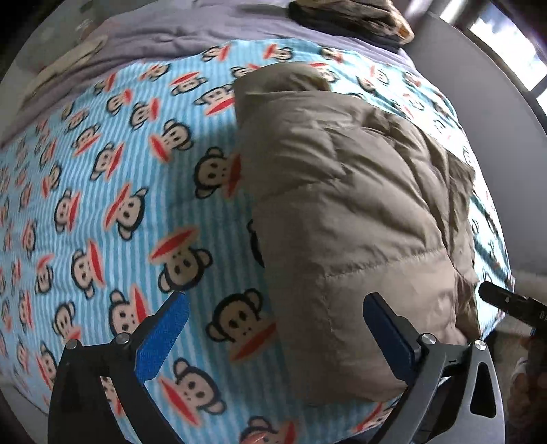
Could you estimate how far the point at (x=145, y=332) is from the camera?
about 6.4 centimetres

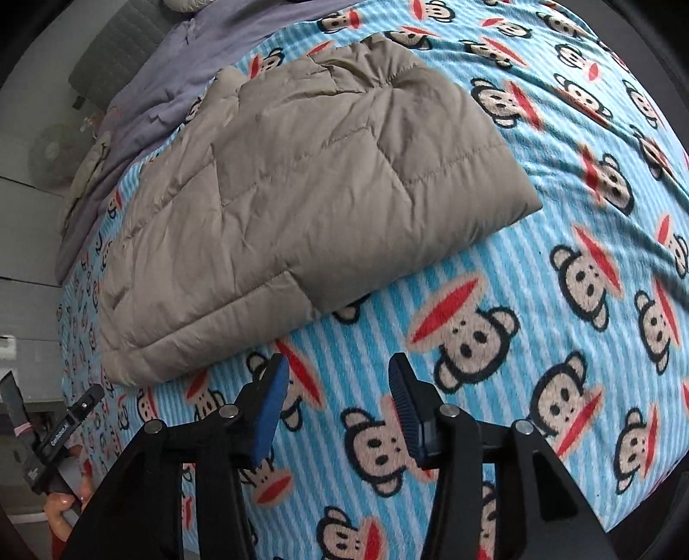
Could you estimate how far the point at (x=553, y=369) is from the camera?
about 14.7 centimetres

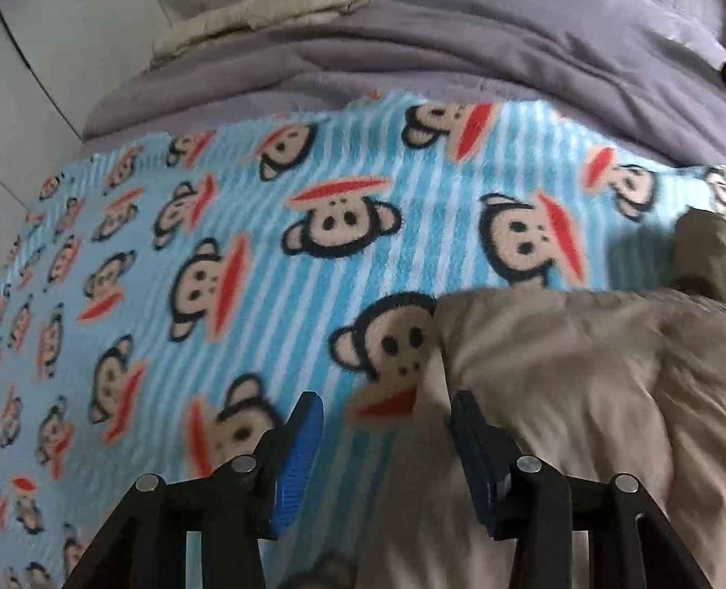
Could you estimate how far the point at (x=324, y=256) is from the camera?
about 21.1 centimetres

